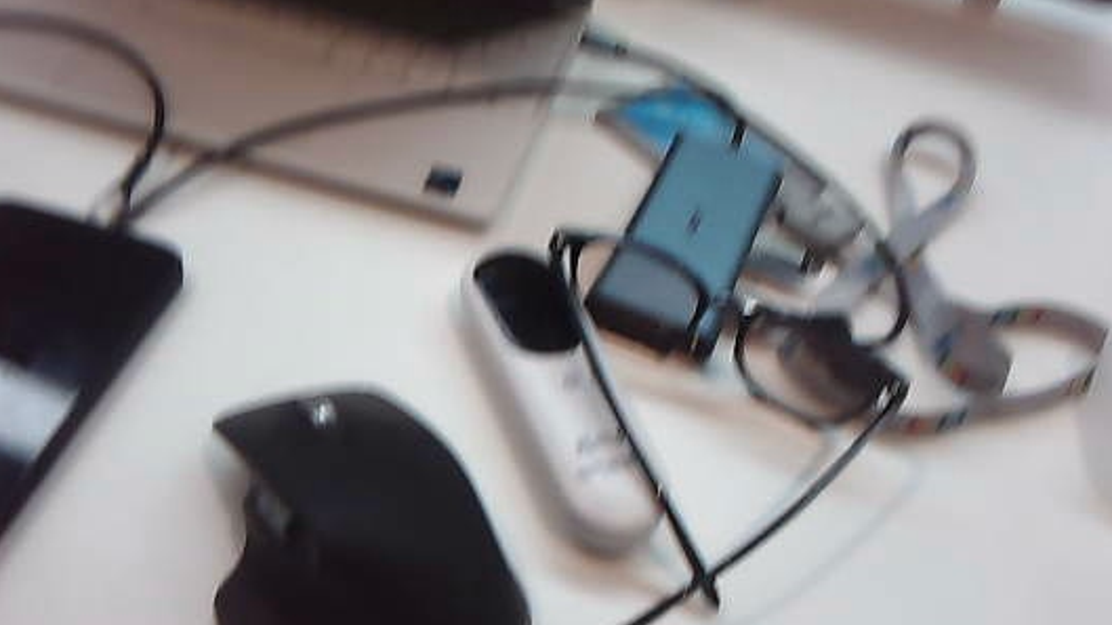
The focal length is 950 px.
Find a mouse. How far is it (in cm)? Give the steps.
Position in the image: (364, 567)
Opposite edges: (218, 587), (495, 532)
Apparent size = √((495 - 218)² + (587 - 532)²) = 282 px
Real size ≈ 8.1 cm
Distance from the camera = focal length × real size / apparent size = 950 × 8.1 / 282 = 27.3 cm
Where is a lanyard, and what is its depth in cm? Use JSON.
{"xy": [959, 327], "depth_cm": 40.4}
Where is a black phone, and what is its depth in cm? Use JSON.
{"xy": [5, 390], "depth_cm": 30.7}
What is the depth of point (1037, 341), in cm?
42.3
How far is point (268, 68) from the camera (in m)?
0.456
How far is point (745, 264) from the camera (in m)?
0.407
